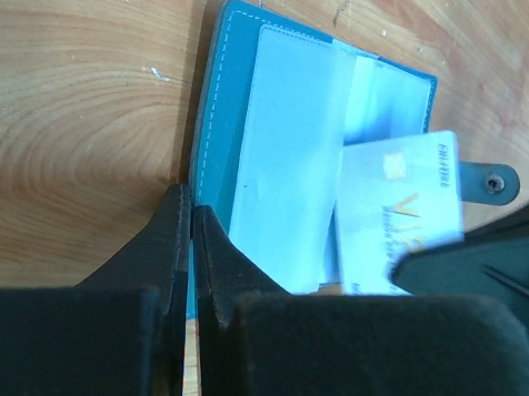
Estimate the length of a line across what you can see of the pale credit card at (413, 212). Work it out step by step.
Actual size ≈ 5.4 cm
Endpoints: (334, 217), (461, 210)
Size in the image = sqrt((461 - 334)^2 + (217 - 210)^2) = 127 px
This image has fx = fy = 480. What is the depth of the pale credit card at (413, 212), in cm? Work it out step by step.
Depth = focal length * actual size / size in the image = 480 * 5.4 / 127 = 20.4 cm
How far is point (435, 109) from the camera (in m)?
0.266
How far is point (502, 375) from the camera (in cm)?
3.2
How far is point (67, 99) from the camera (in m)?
0.123
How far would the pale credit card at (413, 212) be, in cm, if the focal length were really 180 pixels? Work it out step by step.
Depth = focal length * actual size / size in the image = 180 * 5.4 / 127 = 7.7 cm
